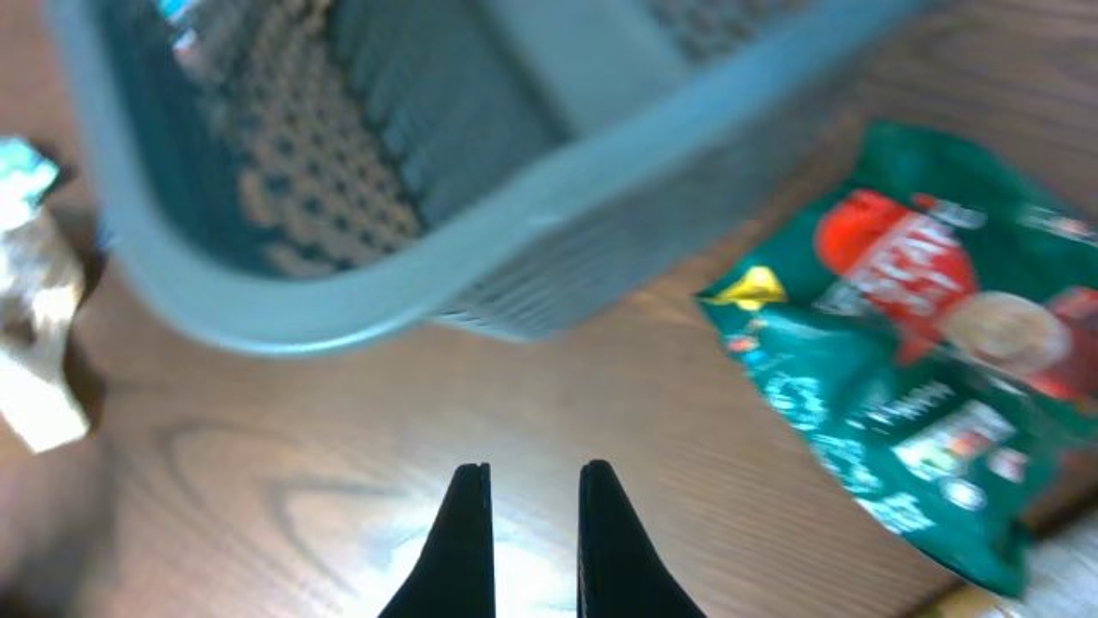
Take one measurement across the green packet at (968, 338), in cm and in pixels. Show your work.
Real size ~ 18.5 cm
Edges: (833, 471), (1086, 224)
Apparent size = sqrt((1086 - 833)**2 + (471 - 224)**2) = 354 px
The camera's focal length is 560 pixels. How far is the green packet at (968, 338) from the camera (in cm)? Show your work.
Distance = focal length * real size / apparent size = 560 * 18.5 / 354 = 29.3 cm
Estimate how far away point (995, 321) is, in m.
0.295
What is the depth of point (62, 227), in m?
0.517
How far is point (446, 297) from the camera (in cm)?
13.0
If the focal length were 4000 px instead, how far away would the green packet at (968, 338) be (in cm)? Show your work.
Distance = focal length * real size / apparent size = 4000 * 18.5 / 354 = 209.0 cm
